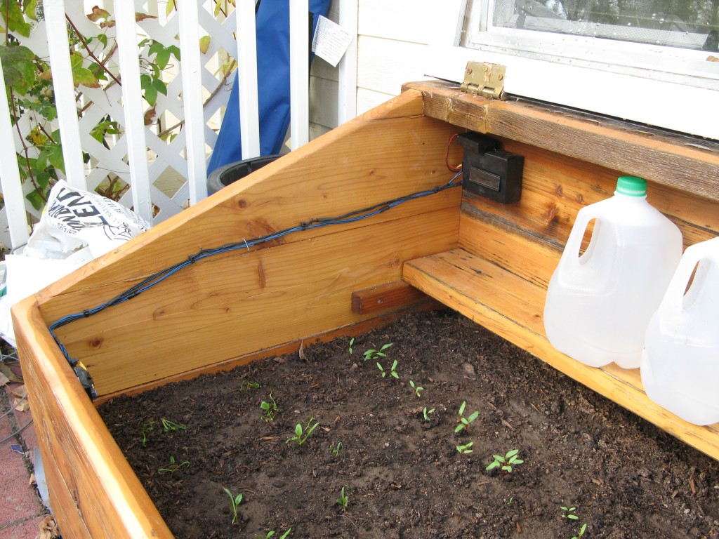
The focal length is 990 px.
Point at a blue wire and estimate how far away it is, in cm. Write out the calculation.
Pixel: (232, 248)
Edge pixels: (48, 328), (459, 173)
Size in the image = sqrt((459 - 48)**2 + (328 - 173)**2) = 439 px
Actual size ~ 61.6 cm
Depth = focal length * actual size / size in the image = 990 * 61.6 / 439 = 138.9 cm
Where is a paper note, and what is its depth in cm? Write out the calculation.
Pixel: (330, 41)
Edge pixels: (324, 17), (335, 66)
Size in the image = sqrt((335 - 324)**2 + (66 - 17)**2) = 50 px
Actual size ~ 9.5 cm
Depth = focal length * actual size / size in the image = 990 * 9.5 / 50 = 188.1 cm
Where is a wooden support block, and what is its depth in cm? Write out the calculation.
Pixel: (386, 297)
Edge pixels: (352, 302), (425, 294)
Size in the image = sqrt((425 - 352)**2 + (302 - 294)**2) = 73 px
Actual size ~ 11.8 cm
Depth = focal length * actual size / size in the image = 990 * 11.8 / 73 = 160.0 cm
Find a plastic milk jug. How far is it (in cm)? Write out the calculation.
Pixel: (611, 278)
Edge pixels: (581, 361), (645, 180)
Size in the image = sqrt((645 - 581)**2 + (361 - 180)**2) = 192 px
Actual size ~ 25.5 cm
Depth = focal length * actual size / size in the image = 990 * 25.5 / 192 = 131.5 cm
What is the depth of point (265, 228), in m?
1.430
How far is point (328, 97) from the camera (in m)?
1.987
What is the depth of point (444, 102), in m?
1.464
